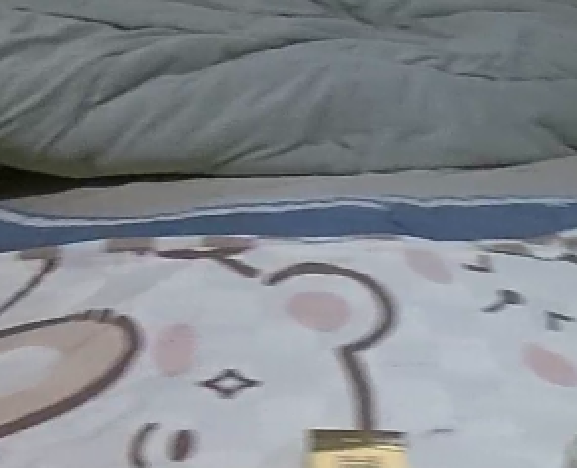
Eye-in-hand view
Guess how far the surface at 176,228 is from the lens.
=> 56.9 cm
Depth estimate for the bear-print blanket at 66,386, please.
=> 41.2 cm
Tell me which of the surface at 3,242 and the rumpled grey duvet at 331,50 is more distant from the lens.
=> The rumpled grey duvet at 331,50
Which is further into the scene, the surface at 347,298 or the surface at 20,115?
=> The surface at 20,115
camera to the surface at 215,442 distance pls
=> 36.7 cm
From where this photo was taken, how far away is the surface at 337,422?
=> 37.9 cm
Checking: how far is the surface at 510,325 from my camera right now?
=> 46.0 cm
